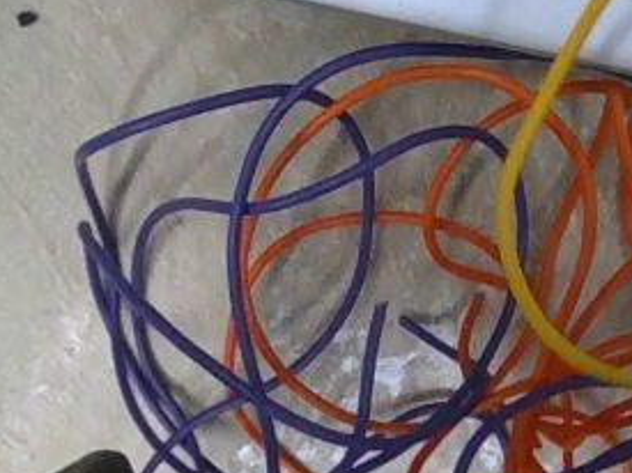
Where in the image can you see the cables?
[589, 380]

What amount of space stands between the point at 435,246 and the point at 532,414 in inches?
1.44

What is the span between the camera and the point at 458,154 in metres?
0.164

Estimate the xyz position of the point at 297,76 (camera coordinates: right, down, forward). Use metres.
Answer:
(-0.002, -0.025, 0.165)

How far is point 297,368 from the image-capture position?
17.9 cm

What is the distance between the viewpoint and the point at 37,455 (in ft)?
0.624

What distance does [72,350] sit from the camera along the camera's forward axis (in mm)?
183

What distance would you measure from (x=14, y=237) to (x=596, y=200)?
9.8 cm

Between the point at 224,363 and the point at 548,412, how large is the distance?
0.194 feet

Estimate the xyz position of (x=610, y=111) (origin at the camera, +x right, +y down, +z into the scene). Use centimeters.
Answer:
(4.7, -2.0, 15.9)

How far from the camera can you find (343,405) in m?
0.182

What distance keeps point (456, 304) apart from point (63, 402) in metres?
0.074

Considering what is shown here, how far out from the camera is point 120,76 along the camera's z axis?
0.168 metres

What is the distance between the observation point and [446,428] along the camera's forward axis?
0.178 meters

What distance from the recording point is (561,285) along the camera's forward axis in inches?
6.72
